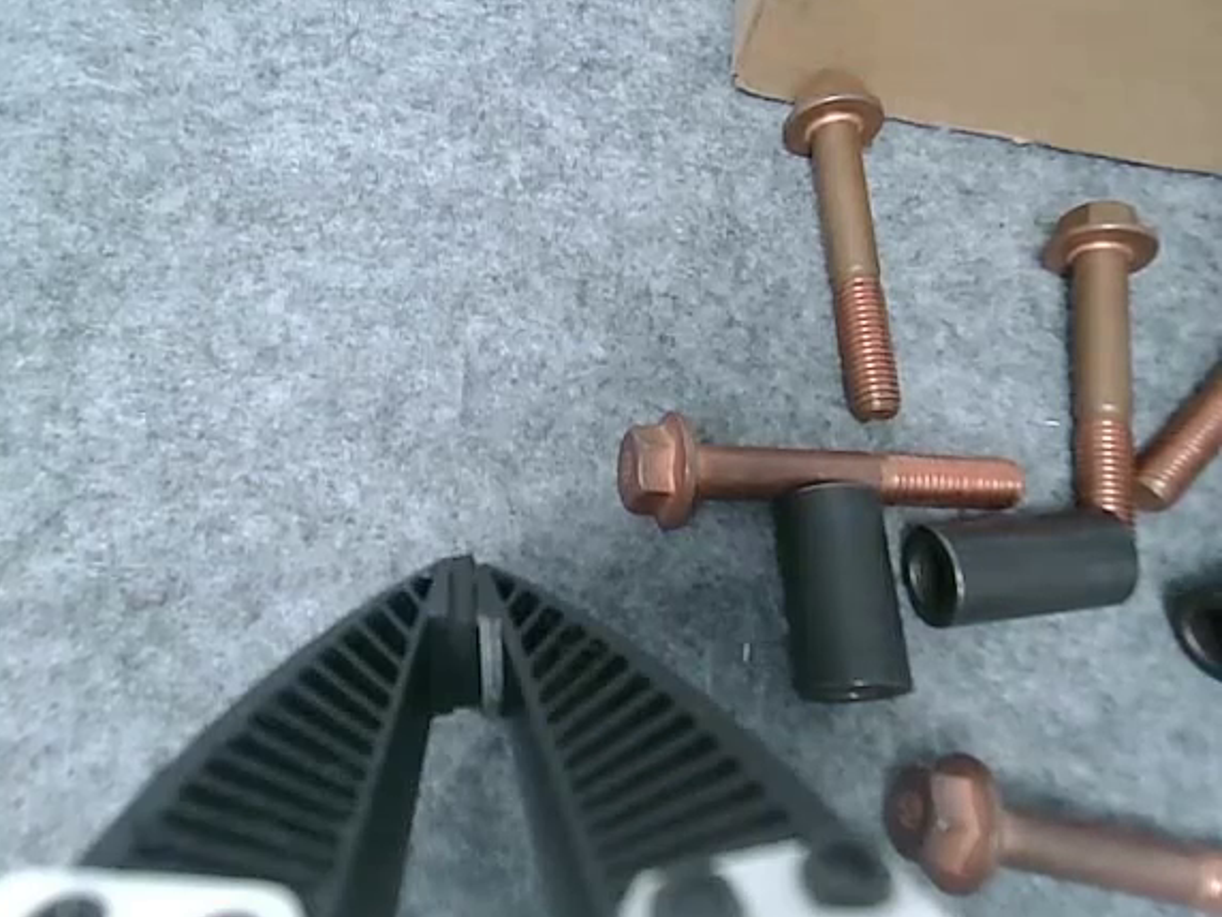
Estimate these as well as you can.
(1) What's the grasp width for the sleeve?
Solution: 1.9 cm
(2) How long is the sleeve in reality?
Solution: 3.5 cm
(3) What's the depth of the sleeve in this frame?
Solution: 15.8 cm
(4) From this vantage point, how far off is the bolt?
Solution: 17.2 cm
